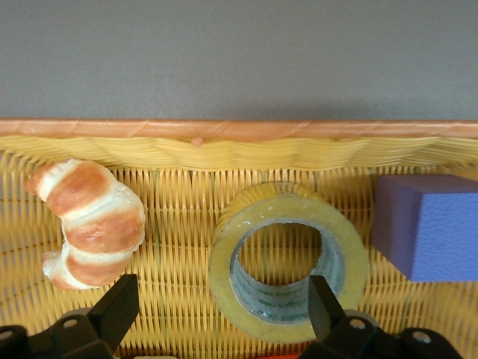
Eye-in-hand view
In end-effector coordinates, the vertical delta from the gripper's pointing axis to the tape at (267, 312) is 4.0 cm down.
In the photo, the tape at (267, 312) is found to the right of the gripper.
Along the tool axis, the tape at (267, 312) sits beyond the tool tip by 5.0 cm.
